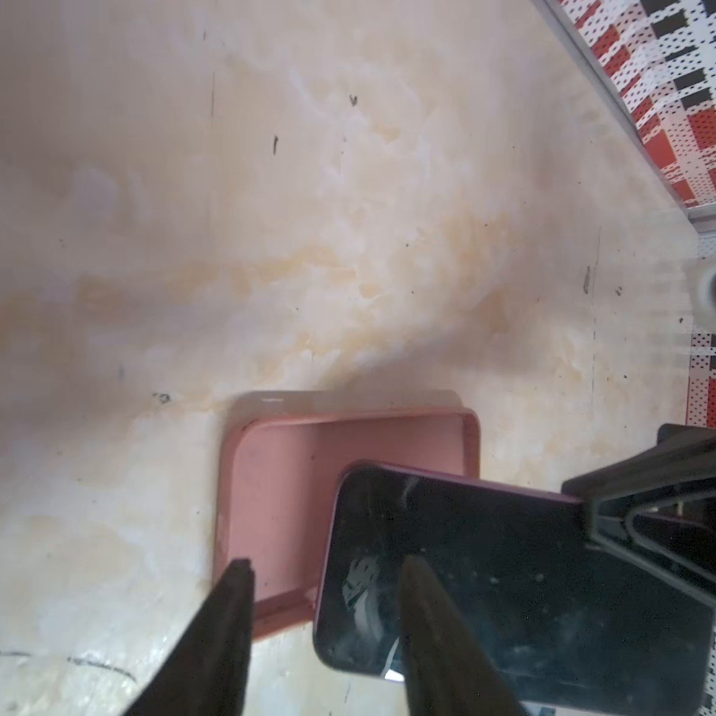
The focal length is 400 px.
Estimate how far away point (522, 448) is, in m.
0.277
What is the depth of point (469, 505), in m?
0.146
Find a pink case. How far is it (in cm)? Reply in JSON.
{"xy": [287, 456], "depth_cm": 15.7}
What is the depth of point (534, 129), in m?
0.272
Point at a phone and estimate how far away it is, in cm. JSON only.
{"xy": [598, 639], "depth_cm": 14.6}
